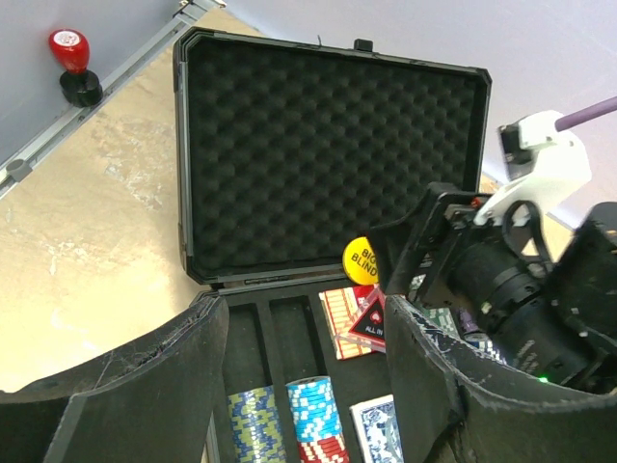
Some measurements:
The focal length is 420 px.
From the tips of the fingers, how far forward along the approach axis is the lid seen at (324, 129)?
About 269 mm.
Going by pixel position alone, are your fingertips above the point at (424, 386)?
Yes.
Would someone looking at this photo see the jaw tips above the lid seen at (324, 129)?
No.
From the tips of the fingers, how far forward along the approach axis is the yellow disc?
About 196 mm.
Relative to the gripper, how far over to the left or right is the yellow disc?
41 mm to the right, approximately.
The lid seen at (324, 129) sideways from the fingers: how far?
About 6 mm to the right, I think.
